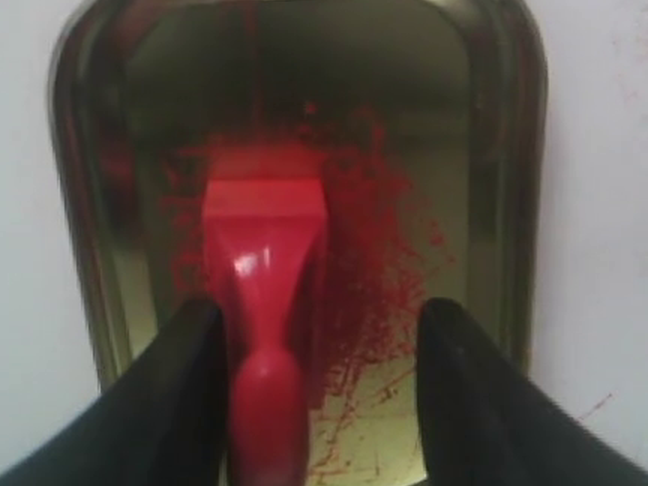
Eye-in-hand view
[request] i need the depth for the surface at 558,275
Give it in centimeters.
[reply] The camera is 16.0 centimeters from the surface at 558,275.
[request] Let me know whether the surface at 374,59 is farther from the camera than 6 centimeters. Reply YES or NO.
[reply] YES.
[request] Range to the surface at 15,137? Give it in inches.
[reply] Roughly 5.4 inches.
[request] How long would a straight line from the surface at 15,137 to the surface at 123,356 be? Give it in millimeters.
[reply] Somewhere around 47 millimeters.
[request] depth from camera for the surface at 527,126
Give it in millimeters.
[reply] Around 135 millimeters.
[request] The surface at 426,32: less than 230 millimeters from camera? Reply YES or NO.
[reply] YES.
